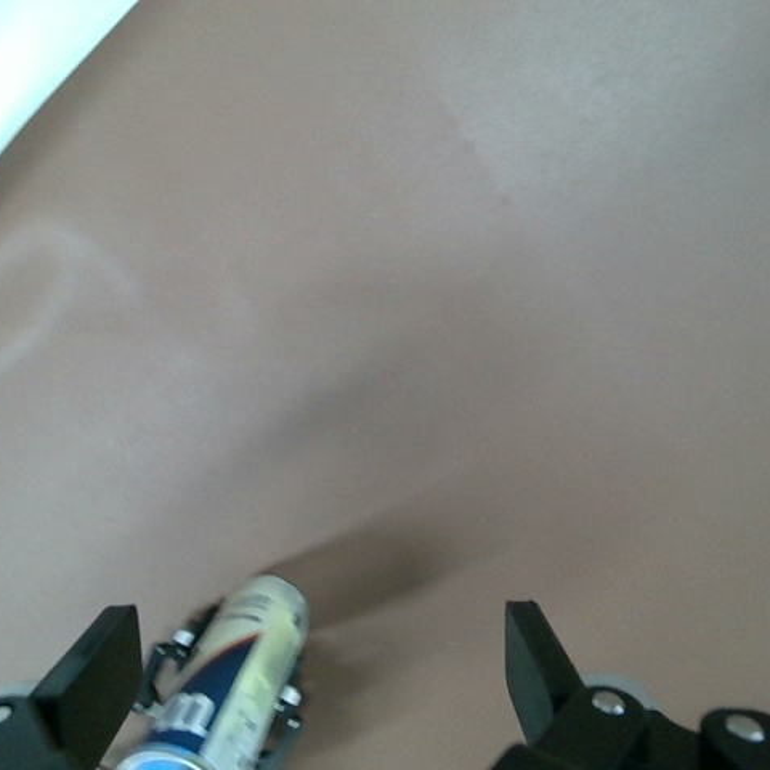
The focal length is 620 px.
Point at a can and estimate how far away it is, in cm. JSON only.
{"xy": [212, 725], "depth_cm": 39.3}
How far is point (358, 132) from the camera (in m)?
0.46
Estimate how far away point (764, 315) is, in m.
0.45
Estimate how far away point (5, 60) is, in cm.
46.6
